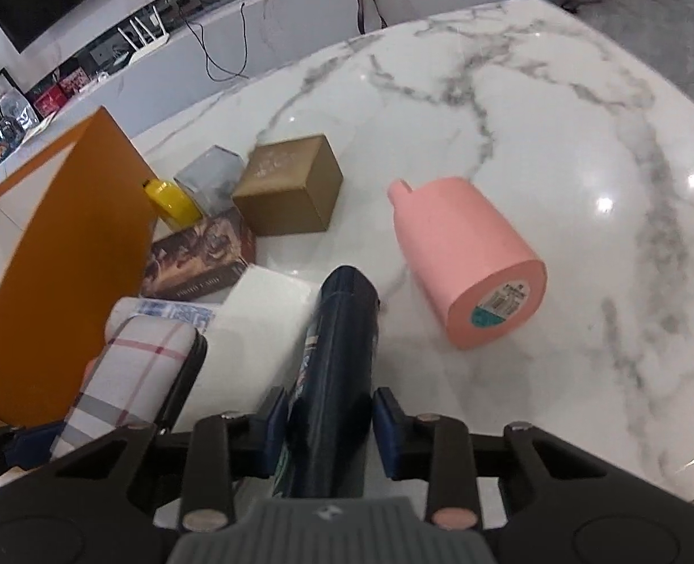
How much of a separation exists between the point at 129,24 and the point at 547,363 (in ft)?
6.751

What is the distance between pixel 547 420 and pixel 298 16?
168.7cm

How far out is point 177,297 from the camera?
0.950 feet

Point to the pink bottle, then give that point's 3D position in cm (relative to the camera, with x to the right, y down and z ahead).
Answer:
(469, 267), at (5.2, -0.6, 17.6)

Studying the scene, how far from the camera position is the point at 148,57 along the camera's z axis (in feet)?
4.708

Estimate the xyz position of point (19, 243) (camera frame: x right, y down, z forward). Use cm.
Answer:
(-20.7, -2.7, 21.0)

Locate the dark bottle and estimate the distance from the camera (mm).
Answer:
[339, 369], 141 mm

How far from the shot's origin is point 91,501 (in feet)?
0.172

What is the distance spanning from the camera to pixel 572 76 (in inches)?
12.76

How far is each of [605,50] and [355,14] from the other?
1391 mm

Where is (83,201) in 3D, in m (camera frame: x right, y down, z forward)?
(-0.205, -0.065, 0.283)

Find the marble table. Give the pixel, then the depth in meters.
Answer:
(594, 142), 0.269 meters

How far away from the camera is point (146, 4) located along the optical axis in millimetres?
1444

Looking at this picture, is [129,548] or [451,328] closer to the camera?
[129,548]

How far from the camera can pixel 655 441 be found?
5.90 inches

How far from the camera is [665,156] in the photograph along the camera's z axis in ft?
0.787

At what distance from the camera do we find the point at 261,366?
0.639ft

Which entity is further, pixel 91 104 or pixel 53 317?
pixel 91 104

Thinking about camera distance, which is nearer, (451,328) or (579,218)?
(451,328)

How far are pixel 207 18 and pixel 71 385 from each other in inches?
67.02
